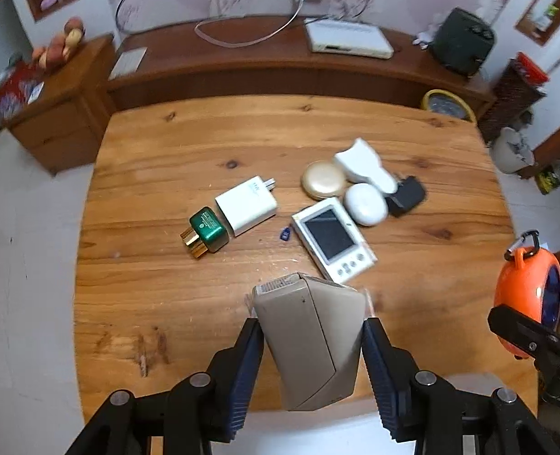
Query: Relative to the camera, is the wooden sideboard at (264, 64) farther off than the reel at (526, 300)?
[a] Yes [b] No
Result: a
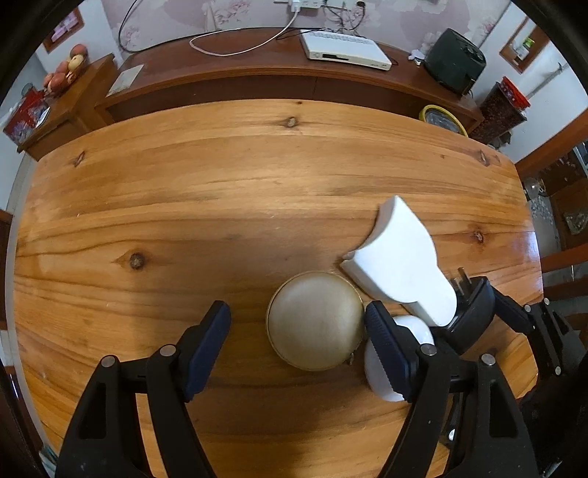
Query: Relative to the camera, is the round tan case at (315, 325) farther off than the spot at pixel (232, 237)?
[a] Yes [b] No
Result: b
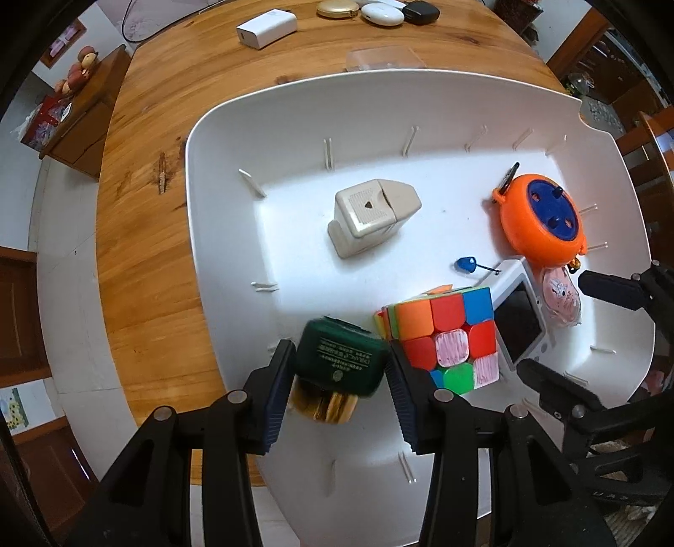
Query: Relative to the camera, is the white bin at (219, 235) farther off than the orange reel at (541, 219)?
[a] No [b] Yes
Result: a
